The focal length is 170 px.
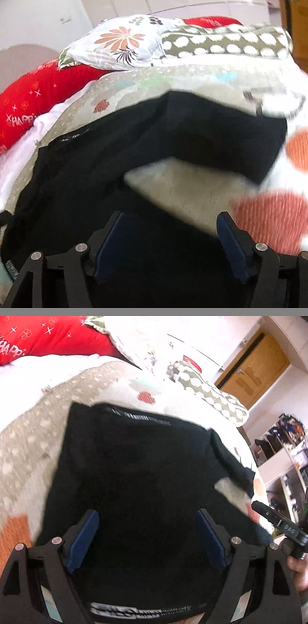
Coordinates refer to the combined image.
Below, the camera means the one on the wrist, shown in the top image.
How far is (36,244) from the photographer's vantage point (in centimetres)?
18.4

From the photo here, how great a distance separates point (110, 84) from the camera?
0.506m

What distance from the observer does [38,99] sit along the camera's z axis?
558 millimetres

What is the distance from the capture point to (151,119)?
0.263 meters

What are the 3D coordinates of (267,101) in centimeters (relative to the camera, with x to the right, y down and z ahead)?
(18.7, -9.4, 22.7)

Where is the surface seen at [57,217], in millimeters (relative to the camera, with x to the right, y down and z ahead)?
(-140, 86, 201)

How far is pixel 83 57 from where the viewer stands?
1.706 ft

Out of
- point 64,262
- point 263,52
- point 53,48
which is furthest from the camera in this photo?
point 53,48

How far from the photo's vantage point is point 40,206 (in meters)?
0.224

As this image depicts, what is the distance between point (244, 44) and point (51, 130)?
0.613m

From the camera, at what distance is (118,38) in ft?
1.700

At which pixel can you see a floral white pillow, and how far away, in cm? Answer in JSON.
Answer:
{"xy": [116, 44], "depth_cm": 50.9}

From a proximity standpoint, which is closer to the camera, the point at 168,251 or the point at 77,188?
the point at 168,251

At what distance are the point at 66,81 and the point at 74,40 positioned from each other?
63.73 inches

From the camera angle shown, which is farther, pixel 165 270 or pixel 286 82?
pixel 286 82

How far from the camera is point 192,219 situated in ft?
0.509

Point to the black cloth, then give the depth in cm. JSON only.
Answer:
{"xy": [166, 268], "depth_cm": 12.7}

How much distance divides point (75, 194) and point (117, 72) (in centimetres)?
52.9

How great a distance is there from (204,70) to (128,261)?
0.426m
